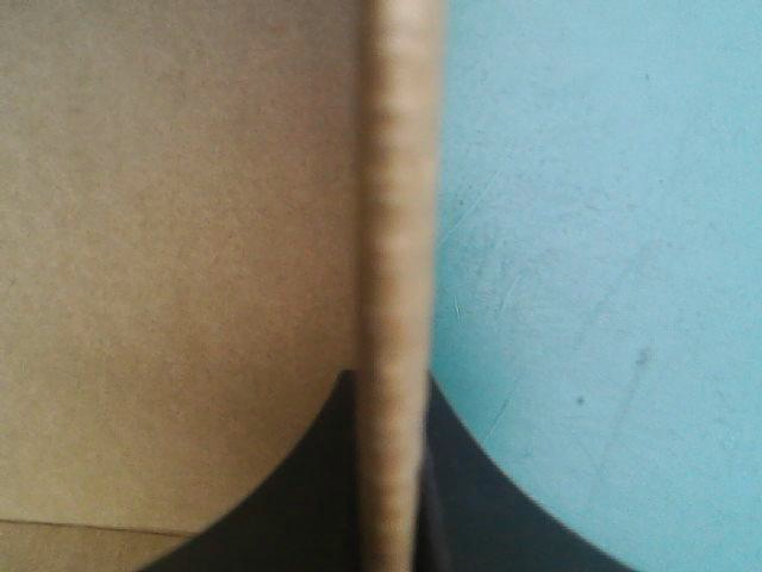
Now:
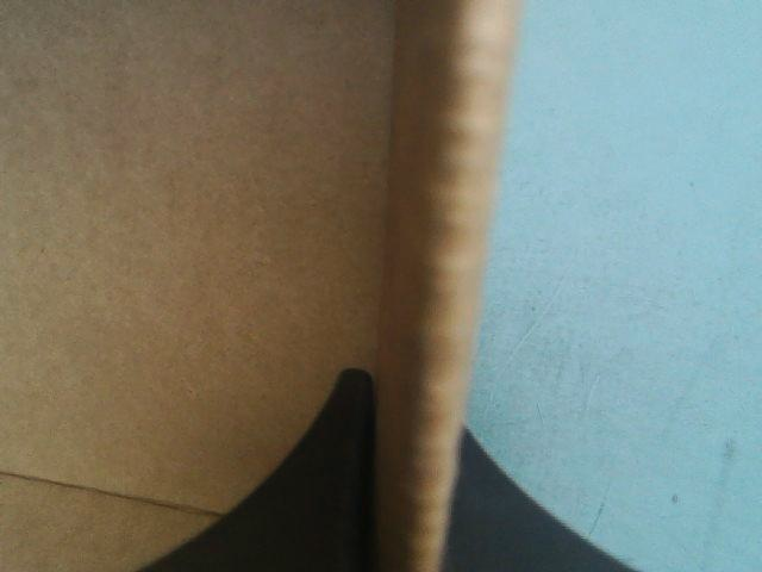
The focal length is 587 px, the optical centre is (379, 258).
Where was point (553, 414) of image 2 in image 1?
[468, 311]
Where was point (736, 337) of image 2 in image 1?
[669, 243]
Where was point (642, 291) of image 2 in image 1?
[577, 190]
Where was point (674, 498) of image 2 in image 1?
[580, 400]
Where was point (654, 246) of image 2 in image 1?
[597, 142]
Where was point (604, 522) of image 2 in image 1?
[506, 417]
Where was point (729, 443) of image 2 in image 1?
[644, 350]
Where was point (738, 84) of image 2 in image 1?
out of view
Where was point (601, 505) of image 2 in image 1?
[506, 402]
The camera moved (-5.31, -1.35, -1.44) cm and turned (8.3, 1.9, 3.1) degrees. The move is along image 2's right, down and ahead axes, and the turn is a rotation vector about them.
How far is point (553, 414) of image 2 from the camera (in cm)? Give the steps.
Same point in image 1: (468, 311)
Lens distortion: small
Corrected for the turn = (468, 311) rotated by (-8.3, -1.9, -3.1) degrees = (455, 393)
Shift in x = 455 - 553 = -98 px
Pixels from centre = 455 - 379 = 76 px
Depth = (focal length × move right - pixels from centre × move ahead) / shift = (587 × (-5.31) - 76 × (-1.44)) / (-98) = (-3116.97 - (-109.44)) / (-98) = -3007.53 / (-98) = 30.7 cm
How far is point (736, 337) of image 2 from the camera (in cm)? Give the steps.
Same point in image 1: (669, 243)
Lens distortion: small
Corrected for the turn = (669, 243) rotated by (-8.3, -1.9, -3.1) degrees = (648, 313)
Shift in x = 648 - 736 = -88 px
Pixels from centre = 648 - 379 = 269 px
Depth = (focal length × move right - pixels from centre × move ahead) / shift = (587 × (-5.31) - 269 × (-1.44)) / (-88) = (-3116.97 - (-387.36)) / (-88) = -2729.61 / (-88) = 31.0 cm
